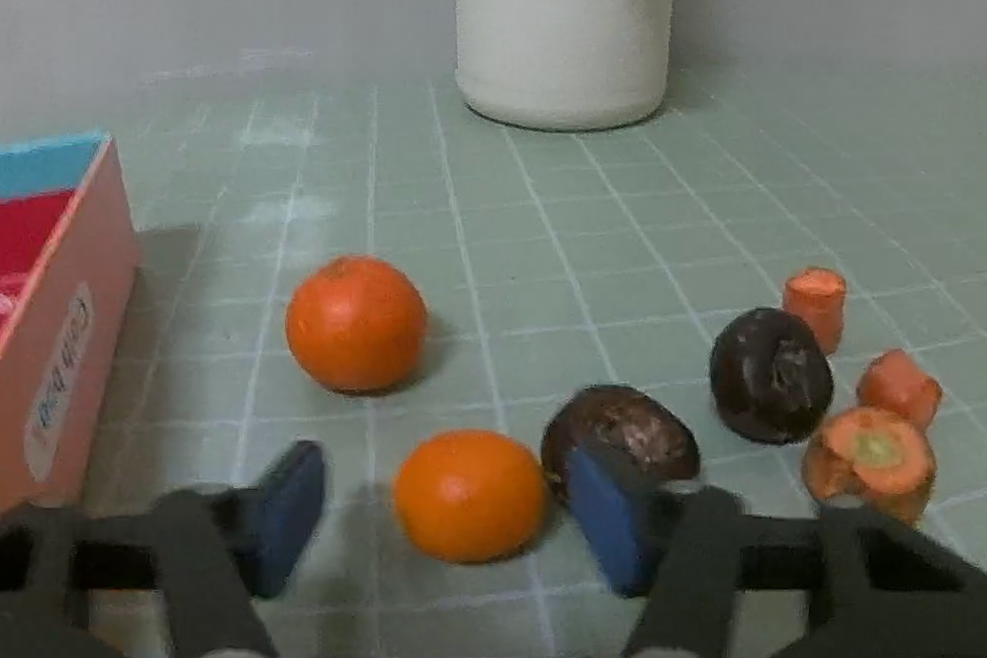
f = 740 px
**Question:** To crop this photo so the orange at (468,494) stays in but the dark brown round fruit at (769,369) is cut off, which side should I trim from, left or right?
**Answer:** right

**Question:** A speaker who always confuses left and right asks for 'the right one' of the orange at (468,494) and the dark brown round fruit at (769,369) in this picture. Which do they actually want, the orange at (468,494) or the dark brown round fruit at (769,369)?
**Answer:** the orange

